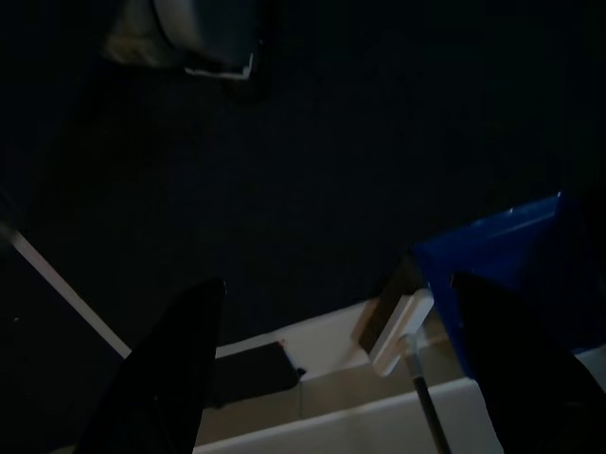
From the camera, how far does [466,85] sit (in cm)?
50.1

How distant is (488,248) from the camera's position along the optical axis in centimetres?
62.6

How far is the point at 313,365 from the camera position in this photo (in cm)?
75.0

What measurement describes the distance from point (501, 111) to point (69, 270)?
0.723m

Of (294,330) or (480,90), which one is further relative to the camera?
(294,330)

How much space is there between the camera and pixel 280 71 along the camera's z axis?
0.492 meters

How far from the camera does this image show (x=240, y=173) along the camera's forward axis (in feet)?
1.843

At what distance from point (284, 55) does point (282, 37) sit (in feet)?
0.068

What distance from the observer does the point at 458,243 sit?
0.619 meters

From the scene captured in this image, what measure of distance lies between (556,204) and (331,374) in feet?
1.603

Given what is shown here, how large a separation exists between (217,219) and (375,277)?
0.280 meters

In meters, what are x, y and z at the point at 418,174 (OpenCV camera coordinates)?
(0.169, -0.071, 0.564)

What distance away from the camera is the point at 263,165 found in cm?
55.6

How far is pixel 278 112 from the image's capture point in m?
0.519

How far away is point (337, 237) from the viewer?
616mm

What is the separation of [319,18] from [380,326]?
19.00 inches

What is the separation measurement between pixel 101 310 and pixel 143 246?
0.599 ft

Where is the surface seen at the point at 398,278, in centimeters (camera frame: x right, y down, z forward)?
(15.8, 9.3, 63.8)

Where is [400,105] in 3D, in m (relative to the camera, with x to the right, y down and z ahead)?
(0.130, -0.157, 0.513)
